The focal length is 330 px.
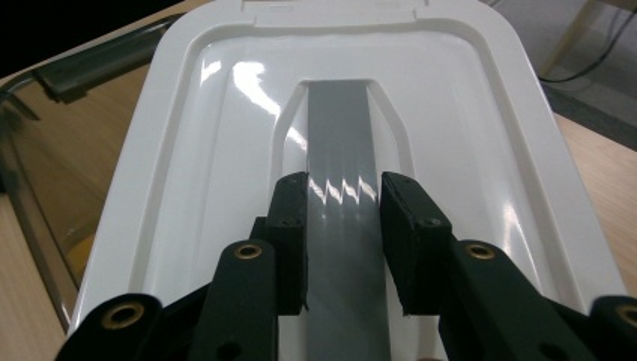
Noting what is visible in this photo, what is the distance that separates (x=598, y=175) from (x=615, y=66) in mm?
1587

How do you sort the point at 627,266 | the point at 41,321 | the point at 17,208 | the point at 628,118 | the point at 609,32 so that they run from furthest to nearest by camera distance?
the point at 609,32, the point at 628,118, the point at 17,208, the point at 627,266, the point at 41,321

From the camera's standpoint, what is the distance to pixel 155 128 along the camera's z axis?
0.108 metres

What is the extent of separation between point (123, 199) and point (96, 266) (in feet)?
0.065

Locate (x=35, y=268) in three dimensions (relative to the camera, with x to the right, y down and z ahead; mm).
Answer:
(-235, 74, 270)

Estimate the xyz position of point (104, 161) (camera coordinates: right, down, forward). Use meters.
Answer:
(-0.182, -0.016, 0.277)

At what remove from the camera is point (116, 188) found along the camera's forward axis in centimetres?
9.6

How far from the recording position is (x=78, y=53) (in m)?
0.233

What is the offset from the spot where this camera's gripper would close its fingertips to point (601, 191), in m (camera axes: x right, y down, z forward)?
(0.262, 0.005, 0.197)

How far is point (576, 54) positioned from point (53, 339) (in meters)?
1.955

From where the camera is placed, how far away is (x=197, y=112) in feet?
0.394

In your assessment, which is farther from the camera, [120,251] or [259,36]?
[259,36]

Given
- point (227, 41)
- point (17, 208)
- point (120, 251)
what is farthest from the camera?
point (17, 208)

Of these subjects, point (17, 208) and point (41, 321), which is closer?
point (41, 321)

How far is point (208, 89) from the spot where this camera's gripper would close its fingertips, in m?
0.067

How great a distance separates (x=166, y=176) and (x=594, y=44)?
6.660ft

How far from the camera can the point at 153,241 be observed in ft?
0.313

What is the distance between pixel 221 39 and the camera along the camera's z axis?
138mm

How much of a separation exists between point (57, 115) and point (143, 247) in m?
0.206

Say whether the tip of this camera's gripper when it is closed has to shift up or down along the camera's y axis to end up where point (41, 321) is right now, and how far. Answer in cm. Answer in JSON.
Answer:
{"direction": "down", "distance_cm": 10.0}

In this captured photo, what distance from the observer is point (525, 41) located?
5.043ft

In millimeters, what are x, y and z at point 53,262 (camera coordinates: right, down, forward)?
(-222, 69, 272)

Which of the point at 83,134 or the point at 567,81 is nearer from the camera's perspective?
the point at 83,134

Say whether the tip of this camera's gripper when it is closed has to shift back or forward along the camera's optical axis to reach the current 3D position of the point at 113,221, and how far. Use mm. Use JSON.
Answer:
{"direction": "back", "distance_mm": 20}

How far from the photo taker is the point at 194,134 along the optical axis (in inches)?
4.50

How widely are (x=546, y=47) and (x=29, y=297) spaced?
75.90 inches

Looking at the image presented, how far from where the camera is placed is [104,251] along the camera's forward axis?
3.47 inches
